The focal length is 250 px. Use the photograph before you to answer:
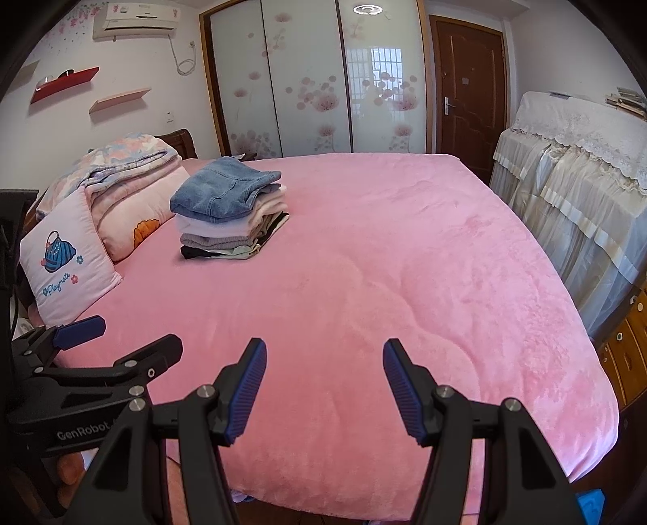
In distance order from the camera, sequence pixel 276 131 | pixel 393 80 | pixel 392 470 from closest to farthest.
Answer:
pixel 392 470, pixel 393 80, pixel 276 131

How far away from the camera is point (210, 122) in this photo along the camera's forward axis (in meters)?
1.961

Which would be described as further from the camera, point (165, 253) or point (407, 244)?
point (165, 253)

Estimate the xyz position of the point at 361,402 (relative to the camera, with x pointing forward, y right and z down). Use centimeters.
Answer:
(32.1, 5.3, 17.9)

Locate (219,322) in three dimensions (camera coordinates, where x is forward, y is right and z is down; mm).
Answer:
(468, -213, 92)

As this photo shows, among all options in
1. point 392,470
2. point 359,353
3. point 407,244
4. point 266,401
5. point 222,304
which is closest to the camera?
point 392,470

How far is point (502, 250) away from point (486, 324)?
0.288 meters

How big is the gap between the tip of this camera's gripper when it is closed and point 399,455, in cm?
25.2

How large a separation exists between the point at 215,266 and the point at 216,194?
0.207 m

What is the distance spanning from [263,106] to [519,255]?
2.409 m

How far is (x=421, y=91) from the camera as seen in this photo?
1568 millimetres

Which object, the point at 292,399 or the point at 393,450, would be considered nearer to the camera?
the point at 393,450

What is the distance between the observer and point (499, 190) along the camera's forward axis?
151.0cm

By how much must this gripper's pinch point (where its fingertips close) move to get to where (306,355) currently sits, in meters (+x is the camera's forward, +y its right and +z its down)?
(0.263, -0.030, 0.092)

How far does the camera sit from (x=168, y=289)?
575mm

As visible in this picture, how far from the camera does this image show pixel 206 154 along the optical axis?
2.036m

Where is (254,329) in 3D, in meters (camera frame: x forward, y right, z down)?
(0.447, -0.130, 0.098)

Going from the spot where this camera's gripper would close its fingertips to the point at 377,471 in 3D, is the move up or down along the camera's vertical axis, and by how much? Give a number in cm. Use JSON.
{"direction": "down", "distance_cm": 21.3}

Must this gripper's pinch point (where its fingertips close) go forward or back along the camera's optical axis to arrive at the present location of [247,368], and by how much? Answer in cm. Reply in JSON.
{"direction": "back", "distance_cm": 3.4}

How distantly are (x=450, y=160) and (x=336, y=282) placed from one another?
51.16 inches

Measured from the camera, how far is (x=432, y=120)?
1.729 m

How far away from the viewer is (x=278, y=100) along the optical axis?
73.64 inches

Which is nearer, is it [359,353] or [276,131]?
[359,353]

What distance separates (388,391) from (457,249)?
423mm

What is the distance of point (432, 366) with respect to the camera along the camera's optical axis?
34.6 centimetres

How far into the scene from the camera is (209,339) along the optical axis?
1.428 feet

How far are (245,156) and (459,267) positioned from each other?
2.281m
